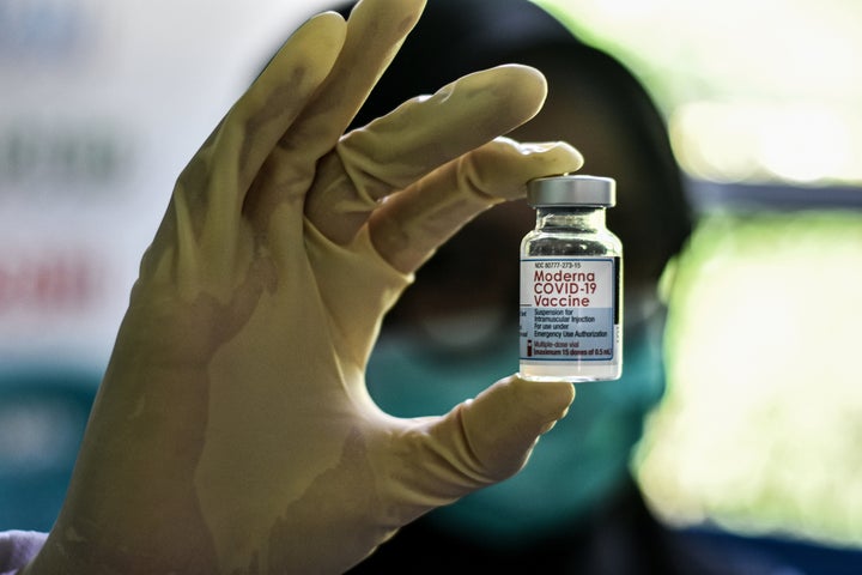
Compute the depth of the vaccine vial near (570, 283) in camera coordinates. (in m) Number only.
0.336
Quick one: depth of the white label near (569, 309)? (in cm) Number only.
33.6
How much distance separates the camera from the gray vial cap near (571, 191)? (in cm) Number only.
34.0
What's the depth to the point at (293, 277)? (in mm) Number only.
354
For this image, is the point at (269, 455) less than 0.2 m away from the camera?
No.
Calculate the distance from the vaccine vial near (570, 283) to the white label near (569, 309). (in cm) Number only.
0.6
